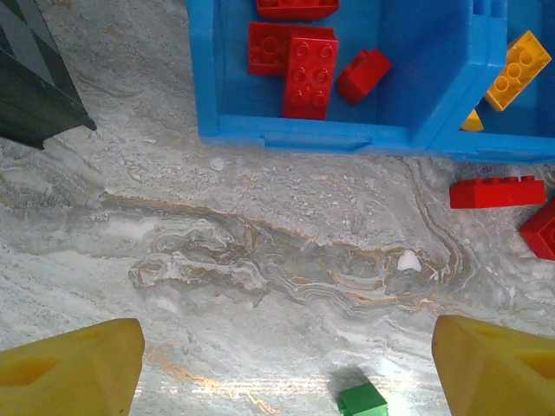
If this photo were flipped upside down, would the small red plastic brick at column 496, row 192 appear below the green brick at column 361, row 400?
=> yes
Should a planner that only sees the right half of the picture be able to grasp the green brick at column 361, row 400?
=> yes
If something were placed exactly halfway between the small red plastic brick at column 496, row 192 and the green brick at column 361, row 400, would it appear to the left of the small red plastic brick at column 496, row 192?
=> yes
Is the part of the blue bin at column 446, row 47 lost if only the right half of the frame is kept?
=> no
